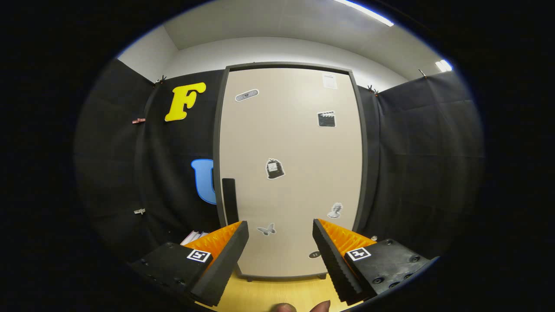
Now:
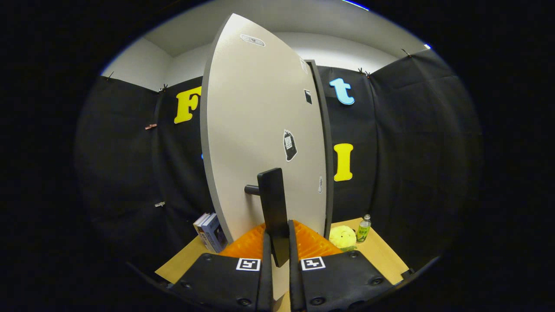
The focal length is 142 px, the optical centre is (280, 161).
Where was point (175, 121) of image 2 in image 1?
[166, 118]
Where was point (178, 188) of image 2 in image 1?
[161, 191]
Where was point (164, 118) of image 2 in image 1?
[155, 113]
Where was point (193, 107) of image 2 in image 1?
[189, 105]
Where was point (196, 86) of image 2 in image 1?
[196, 82]
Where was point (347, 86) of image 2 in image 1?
hidden
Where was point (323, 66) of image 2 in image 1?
hidden
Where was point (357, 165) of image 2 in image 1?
hidden
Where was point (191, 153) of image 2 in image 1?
[179, 155]
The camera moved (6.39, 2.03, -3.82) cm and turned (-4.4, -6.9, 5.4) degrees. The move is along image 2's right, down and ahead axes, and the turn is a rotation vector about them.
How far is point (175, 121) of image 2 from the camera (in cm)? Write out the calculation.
In image 1: (166, 118)
Lens distortion: too large to triangulate
Estimated depth ≈ 79.5 cm
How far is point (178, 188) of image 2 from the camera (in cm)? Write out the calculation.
In image 1: (161, 191)
Lens distortion: too large to triangulate
Estimated depth ≈ 83.4 cm
